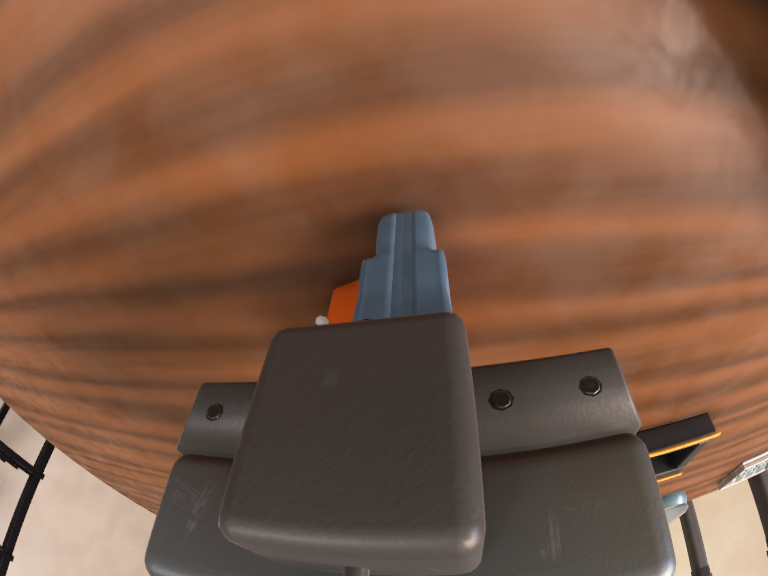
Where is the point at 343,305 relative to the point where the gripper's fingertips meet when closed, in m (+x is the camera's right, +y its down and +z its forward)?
(-0.029, 0.028, 0.014)

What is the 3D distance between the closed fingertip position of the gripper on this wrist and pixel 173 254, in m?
0.124

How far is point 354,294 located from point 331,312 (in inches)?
0.53

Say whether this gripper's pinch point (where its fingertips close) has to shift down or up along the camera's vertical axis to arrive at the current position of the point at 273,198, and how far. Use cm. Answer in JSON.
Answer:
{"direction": "up", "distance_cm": 1.9}

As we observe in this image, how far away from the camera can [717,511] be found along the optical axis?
1816 millimetres

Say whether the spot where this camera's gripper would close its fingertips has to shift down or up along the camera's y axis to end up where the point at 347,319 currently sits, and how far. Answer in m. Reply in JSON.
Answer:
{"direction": "down", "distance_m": 0.033}

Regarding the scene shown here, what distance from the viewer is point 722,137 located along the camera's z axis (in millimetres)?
116

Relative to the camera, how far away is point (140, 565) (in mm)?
2094

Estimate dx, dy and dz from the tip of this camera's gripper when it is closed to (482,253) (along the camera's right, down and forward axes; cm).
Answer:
(3.4, 0.4, 1.3)

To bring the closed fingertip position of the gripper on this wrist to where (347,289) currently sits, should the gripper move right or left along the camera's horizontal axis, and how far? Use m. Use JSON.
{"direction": "left", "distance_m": 0.028}

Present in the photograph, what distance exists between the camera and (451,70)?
0.389 ft

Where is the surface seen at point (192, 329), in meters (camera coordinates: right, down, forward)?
(-0.120, 0.026, 0.217)

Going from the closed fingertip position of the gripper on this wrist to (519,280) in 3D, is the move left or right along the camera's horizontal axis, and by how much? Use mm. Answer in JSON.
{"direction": "right", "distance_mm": 56}

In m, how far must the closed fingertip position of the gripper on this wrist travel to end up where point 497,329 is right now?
0.080

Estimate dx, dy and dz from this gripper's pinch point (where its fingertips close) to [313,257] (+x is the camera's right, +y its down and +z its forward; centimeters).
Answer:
(-4.4, 0.5, 2.0)

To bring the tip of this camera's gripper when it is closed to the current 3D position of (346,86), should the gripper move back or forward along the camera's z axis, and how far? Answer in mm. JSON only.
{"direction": "back", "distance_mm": 32}

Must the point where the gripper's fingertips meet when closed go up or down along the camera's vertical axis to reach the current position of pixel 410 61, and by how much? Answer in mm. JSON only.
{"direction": "up", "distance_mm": 60}

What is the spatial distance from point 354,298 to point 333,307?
0.037 ft

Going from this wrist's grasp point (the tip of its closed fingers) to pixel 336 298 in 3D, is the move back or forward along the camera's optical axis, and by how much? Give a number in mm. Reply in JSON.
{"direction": "forward", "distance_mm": 21}

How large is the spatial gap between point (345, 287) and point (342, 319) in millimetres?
23
